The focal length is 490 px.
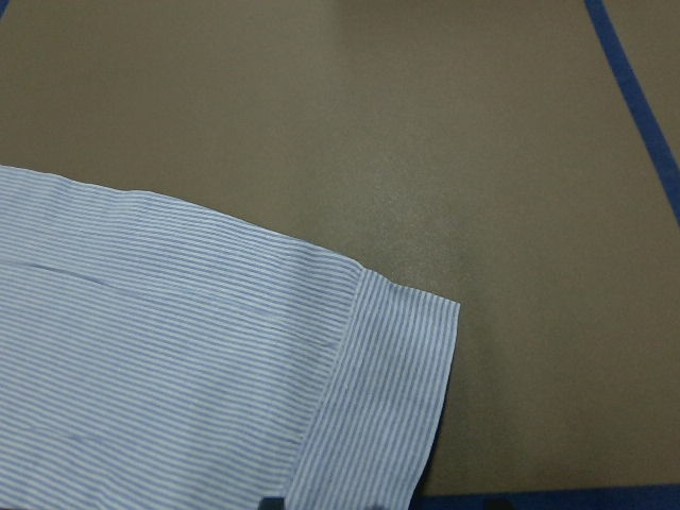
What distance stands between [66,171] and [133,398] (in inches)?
5.63

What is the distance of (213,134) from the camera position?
27.4 cm

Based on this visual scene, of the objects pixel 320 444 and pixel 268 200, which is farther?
pixel 268 200

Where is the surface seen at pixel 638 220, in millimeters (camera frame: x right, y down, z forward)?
(131, -15, 216)

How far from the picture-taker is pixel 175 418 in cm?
20.0

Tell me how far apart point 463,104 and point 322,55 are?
91 millimetres

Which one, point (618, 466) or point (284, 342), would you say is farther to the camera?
point (284, 342)

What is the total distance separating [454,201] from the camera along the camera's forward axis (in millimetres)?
233

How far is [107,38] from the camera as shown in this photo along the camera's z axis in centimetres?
32.7

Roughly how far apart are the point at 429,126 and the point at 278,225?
95 millimetres

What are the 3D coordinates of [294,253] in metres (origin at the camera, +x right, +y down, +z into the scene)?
(-0.022, 0.000, 0.231)

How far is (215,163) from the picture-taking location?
264mm

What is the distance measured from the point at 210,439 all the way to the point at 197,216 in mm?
109

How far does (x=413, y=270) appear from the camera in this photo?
0.219 m

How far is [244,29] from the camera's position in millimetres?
314

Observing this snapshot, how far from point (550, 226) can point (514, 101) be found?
3.06 inches

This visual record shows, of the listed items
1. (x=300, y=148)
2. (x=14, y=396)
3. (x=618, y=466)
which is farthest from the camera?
(x=300, y=148)

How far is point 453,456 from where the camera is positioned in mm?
180

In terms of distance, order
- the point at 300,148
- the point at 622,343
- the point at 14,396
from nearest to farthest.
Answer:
the point at 622,343
the point at 14,396
the point at 300,148

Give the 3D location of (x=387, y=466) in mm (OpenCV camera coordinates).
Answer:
(17, 78, 179)

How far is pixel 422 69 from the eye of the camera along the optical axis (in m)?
0.277

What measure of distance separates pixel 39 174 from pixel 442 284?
22.9cm

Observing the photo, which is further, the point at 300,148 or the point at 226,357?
the point at 300,148
